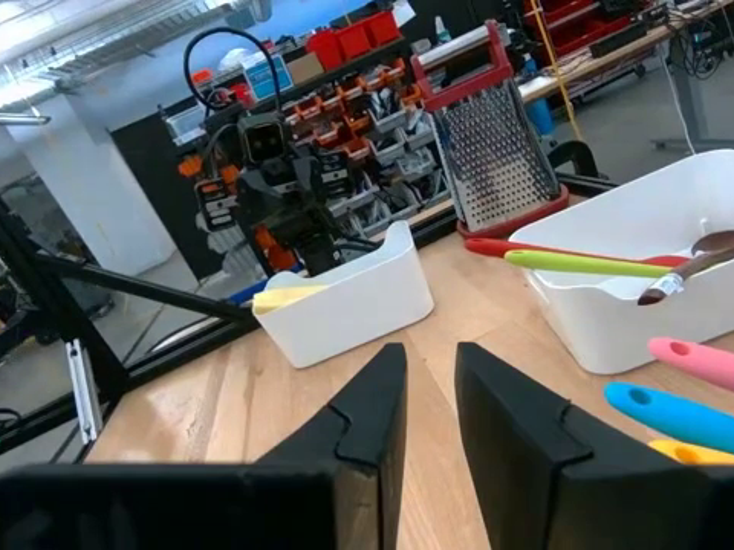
Question: Find the distance between the spot at column 638, row 364 and the camera.
Answer: about 33.5 cm

Question: Find the distance between the red utensil at column 491, row 243 and the camera.
Answer: about 37.1 cm

Question: Find the distance between the brown spoon at column 722, row 243 and the camera.
Answer: about 39.5 cm

